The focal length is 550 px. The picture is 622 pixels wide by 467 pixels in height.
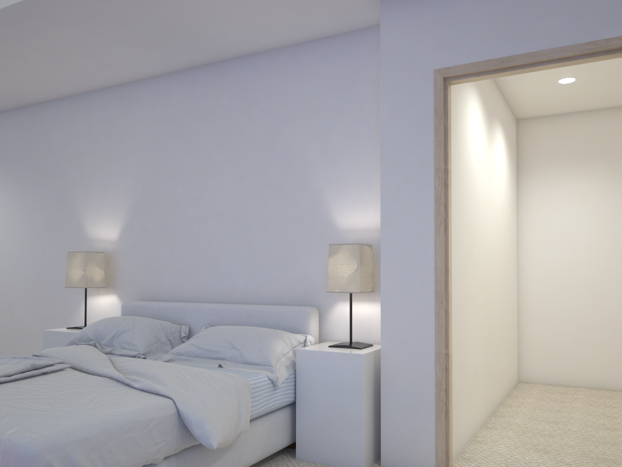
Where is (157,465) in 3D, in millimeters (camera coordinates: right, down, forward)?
(-600, 905, 2089)

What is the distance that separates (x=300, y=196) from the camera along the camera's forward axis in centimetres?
351

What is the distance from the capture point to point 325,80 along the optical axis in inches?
137

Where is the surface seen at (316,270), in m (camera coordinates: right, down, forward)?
(0.03, 0.23, 3.42)

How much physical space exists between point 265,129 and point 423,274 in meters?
1.53

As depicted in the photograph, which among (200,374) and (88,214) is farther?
(88,214)

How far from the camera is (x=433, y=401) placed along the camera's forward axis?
8.90 ft

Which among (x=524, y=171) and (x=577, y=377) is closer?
(x=577, y=377)

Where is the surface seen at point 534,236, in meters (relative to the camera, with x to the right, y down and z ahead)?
(2.10, 0.03, 5.15)

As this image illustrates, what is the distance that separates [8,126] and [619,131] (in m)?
5.47

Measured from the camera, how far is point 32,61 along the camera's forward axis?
154 inches

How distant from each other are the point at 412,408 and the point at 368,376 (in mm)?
276

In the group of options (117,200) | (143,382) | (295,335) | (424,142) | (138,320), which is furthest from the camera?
(117,200)

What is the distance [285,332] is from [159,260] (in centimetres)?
137

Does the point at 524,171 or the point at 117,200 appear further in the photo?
the point at 524,171

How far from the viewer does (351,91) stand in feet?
11.1

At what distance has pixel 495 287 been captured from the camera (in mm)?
4117

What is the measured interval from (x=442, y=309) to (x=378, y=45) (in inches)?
64.3

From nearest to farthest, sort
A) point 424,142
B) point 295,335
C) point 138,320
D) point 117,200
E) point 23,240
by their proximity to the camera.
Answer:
point 424,142
point 295,335
point 138,320
point 117,200
point 23,240

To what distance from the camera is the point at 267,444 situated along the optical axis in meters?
2.76

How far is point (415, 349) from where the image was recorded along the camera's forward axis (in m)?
2.78

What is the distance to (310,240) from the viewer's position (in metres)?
3.45

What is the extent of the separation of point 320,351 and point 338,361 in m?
0.12
